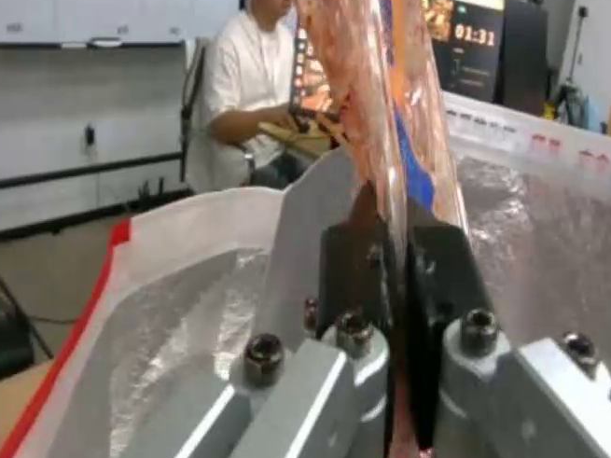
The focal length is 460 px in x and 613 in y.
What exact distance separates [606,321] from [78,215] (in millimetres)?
3005

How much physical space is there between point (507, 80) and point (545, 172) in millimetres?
1281

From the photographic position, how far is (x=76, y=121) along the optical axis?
8.916 ft

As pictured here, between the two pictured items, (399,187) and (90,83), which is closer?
(399,187)

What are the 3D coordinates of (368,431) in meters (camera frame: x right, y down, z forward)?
(0.013, 0.031, 0.092)

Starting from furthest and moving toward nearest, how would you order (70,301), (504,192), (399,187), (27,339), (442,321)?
1. (70,301)
2. (27,339)
3. (504,192)
4. (399,187)
5. (442,321)

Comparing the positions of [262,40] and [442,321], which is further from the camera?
[262,40]

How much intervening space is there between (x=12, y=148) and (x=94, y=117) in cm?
43.8

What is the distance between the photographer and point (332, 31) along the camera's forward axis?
0.13m

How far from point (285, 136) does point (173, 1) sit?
5.527 ft

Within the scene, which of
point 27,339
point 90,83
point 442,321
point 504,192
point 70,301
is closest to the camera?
point 442,321

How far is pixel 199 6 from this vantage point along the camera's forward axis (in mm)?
2988

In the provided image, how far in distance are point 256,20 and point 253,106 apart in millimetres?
334

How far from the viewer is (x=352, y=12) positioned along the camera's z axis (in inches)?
4.83

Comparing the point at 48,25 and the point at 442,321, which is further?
the point at 48,25

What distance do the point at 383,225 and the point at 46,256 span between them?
2.80m

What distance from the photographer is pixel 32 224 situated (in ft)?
8.74

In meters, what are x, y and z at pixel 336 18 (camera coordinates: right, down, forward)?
(0.009, -0.044, 0.125)

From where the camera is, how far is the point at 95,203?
9.482 feet

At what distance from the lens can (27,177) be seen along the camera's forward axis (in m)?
2.59

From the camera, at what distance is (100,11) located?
2555 millimetres

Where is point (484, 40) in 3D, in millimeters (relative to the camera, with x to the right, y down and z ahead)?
(538, -425, 1307)

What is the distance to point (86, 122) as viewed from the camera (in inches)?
108.66
